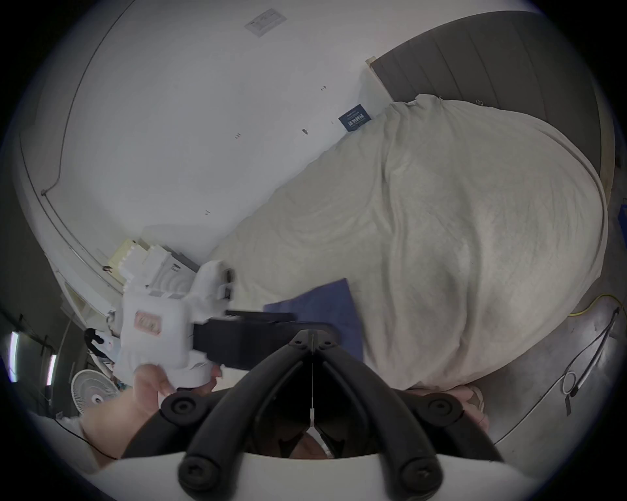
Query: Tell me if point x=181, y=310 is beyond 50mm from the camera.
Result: yes
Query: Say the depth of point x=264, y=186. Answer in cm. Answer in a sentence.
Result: From the viewpoint of this photo, point x=264, y=186 is 124.0cm away.
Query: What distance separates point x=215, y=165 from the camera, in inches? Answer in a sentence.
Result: Along the camera's viewing axis, point x=215, y=165 is 43.4in out.
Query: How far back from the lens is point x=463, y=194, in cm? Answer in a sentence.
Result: Point x=463, y=194 appears at a camera distance of 24.9cm.
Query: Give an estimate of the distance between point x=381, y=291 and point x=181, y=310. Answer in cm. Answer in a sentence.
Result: Point x=381, y=291 and point x=181, y=310 are 26.9cm apart.
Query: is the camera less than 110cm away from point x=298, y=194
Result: yes
